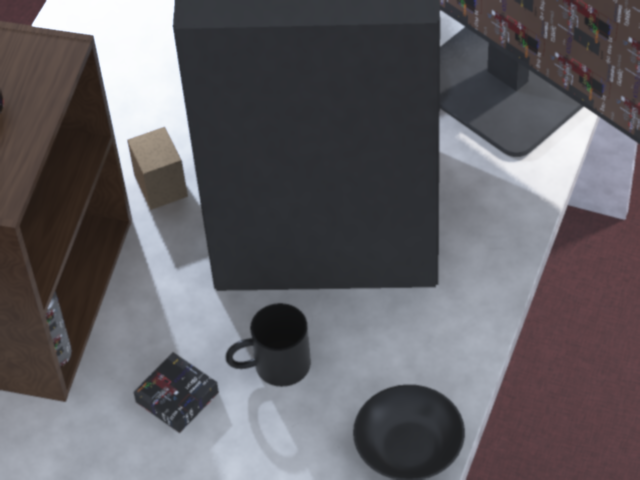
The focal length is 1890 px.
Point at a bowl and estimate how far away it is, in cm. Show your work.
Pixel: (409, 432)
Endpoints: (353, 432), (464, 432)
Size in the image = 464 - 353 = 111 px
Real size ≈ 13.5 cm
Depth = focal length × real size / size in the image = 1890 × 13.5 / 111 = 229.9 cm
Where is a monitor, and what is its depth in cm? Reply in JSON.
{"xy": [540, 67], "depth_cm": 255.3}
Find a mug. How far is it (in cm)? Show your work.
Pixel: (276, 345)
Endpoints: (260, 377), (292, 306)
Size in the image = √((292 - 260)² + (377 - 306)²) = 78 px
Real size ≈ 10.0 cm
Depth = focal length × real size / size in the image = 1890 × 10.0 / 78 = 242.3 cm
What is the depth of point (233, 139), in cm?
223.5
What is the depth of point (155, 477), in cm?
232.4
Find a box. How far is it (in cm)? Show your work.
Pixel: (176, 392)
Endpoints: (155, 415), (197, 368)
Size in the image = √((197 - 155)² + (415 - 368)²) = 63 px
Real size ≈ 8.0 cm
Depth = focal length × real size / size in the image = 1890 × 8.0 / 63 = 240.0 cm
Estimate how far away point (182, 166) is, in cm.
252.8
